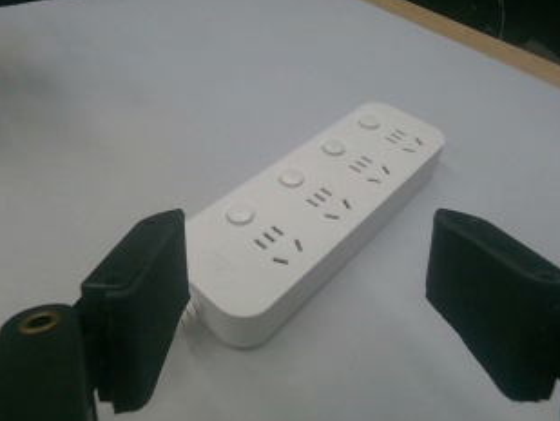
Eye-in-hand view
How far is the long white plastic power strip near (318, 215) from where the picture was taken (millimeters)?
Approximately 216 mm.
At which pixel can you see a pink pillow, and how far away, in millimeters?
Not in frame.
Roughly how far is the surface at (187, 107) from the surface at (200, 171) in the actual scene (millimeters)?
Approximately 82 mm.
